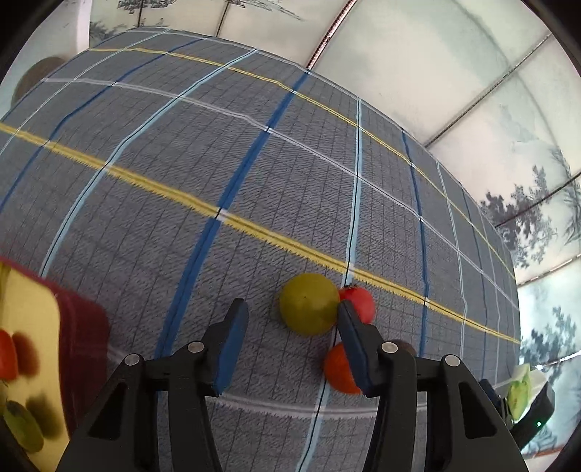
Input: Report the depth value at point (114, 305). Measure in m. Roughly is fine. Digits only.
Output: 0.10
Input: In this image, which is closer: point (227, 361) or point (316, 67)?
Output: point (227, 361)
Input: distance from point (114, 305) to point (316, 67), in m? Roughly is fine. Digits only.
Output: 0.76
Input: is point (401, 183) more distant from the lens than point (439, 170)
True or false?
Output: False
